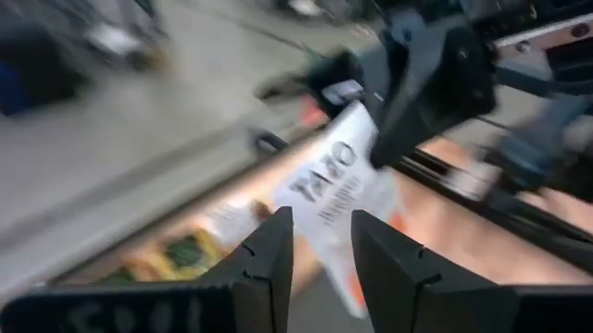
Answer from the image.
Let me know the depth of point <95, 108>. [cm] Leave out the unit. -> 232.5
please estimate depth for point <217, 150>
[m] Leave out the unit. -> 2.048
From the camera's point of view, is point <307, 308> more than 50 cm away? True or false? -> False
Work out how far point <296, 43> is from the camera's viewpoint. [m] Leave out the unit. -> 3.513
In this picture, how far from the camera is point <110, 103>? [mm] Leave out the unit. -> 2394
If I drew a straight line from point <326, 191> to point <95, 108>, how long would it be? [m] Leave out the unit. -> 2.762
